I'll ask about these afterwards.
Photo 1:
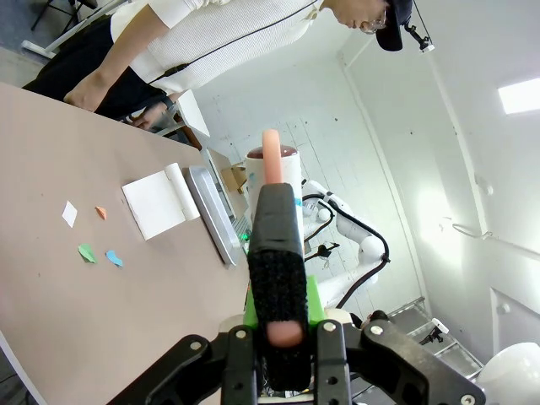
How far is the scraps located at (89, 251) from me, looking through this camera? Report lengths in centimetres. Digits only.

32.7

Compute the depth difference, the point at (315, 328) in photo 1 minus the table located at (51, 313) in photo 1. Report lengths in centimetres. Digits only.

-11.8

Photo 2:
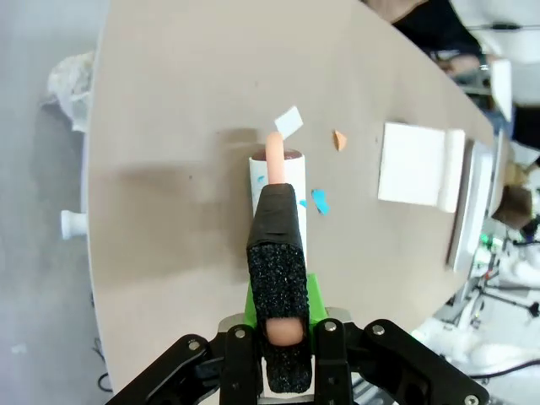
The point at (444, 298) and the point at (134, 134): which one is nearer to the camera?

point at (134, 134)

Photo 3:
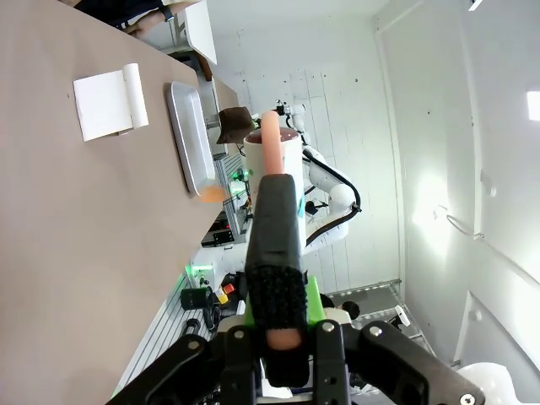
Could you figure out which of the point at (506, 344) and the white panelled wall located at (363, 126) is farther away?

white panelled wall located at (363, 126)

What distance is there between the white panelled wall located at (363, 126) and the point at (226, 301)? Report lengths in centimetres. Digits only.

313.1

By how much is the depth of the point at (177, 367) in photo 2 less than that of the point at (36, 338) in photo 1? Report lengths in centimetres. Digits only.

10.7

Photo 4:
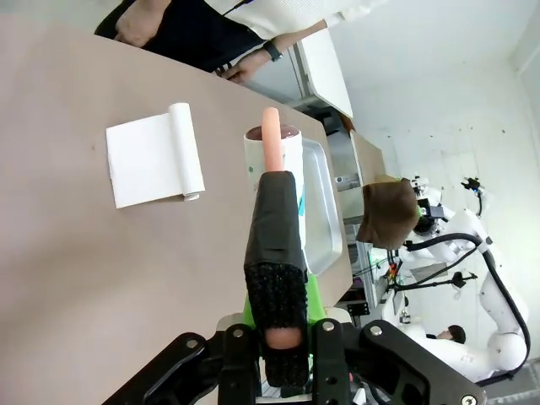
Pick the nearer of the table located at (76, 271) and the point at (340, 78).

table located at (76, 271)

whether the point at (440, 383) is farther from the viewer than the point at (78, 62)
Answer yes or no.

No

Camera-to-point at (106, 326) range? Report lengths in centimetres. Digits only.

29.4

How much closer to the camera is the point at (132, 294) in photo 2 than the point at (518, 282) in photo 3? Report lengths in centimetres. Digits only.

150.4

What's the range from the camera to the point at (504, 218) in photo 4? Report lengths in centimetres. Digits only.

278.8

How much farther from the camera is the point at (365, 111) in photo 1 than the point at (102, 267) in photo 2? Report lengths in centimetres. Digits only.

362.4

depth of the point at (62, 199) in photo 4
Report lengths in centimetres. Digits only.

27.3

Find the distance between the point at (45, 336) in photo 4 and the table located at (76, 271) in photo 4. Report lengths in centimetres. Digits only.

8.0

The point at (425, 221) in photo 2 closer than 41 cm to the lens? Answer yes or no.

No

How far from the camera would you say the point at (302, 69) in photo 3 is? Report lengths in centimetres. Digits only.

354.4

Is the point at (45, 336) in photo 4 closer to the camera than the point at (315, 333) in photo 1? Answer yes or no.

No

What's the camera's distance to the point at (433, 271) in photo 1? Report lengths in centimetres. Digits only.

365.6

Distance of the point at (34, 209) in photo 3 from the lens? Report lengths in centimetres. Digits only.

28.4

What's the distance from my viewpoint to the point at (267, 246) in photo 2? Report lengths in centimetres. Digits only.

9.7

